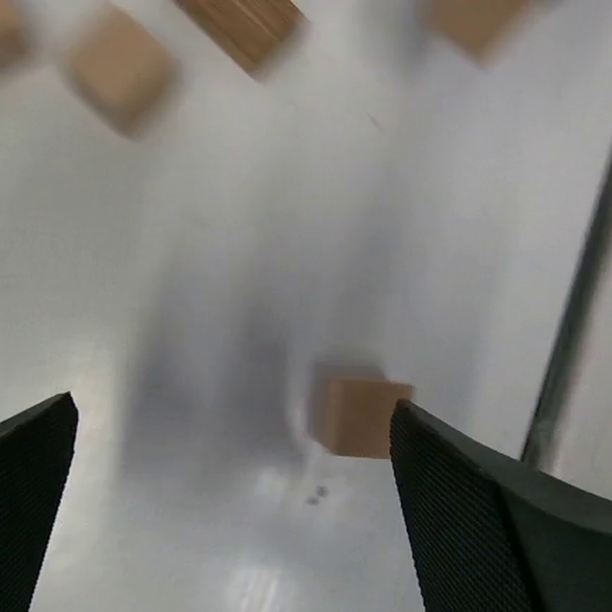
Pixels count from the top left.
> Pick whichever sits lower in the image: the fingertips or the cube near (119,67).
The fingertips are lower in the image.
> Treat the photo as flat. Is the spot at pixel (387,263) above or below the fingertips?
In the photo, the spot at pixel (387,263) is above the fingertips.
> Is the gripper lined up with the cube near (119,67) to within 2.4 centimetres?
no
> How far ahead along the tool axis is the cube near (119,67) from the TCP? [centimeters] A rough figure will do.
14 centimetres ahead.
